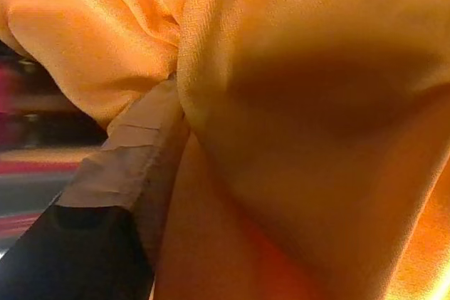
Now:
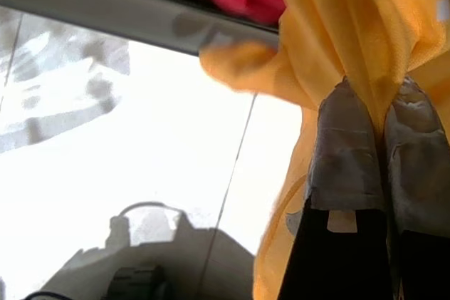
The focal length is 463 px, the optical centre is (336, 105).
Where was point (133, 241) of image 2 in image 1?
out of view
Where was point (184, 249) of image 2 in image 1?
out of view
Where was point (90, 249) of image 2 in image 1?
out of view
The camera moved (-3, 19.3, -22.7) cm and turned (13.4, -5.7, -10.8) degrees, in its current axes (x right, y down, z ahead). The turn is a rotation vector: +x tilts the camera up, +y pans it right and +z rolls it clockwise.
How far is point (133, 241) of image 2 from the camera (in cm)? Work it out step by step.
Same point in image 1: out of view, so can't triangulate
Depth by eye ≈ 68.7 cm
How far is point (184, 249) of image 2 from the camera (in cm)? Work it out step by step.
Same point in image 1: out of view, so can't triangulate
Depth by eye ≈ 69.4 cm
